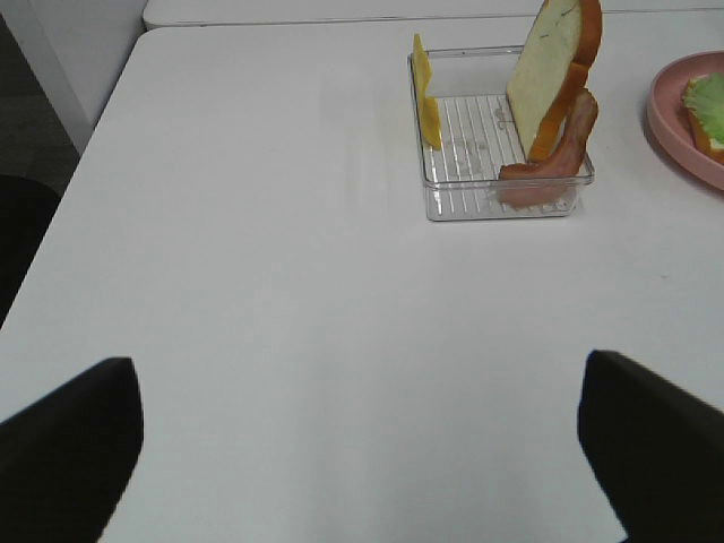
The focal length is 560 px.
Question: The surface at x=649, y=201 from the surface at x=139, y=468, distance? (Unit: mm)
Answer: around 444 mm

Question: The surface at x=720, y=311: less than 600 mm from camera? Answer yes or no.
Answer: yes

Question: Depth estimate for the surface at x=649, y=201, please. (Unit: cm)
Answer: around 48.3 cm

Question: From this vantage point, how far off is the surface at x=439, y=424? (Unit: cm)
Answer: around 36.0 cm

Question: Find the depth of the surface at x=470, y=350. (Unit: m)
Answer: around 0.395 m

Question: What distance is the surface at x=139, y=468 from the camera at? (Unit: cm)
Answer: around 35.0 cm

